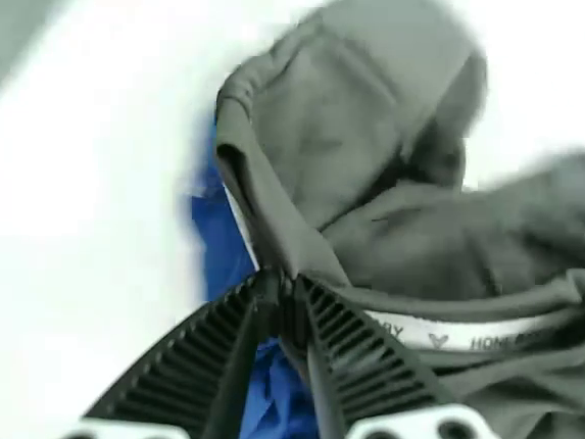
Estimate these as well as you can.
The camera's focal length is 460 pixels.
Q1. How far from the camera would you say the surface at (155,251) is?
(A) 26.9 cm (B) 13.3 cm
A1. A

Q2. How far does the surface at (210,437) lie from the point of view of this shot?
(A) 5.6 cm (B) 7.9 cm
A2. B

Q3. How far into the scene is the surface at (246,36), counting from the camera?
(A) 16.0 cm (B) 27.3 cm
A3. B

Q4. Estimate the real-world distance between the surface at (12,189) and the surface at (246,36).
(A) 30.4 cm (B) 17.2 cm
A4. B

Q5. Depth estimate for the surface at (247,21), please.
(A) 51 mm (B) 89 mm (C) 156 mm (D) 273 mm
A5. D

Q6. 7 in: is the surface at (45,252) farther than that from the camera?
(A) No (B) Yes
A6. B

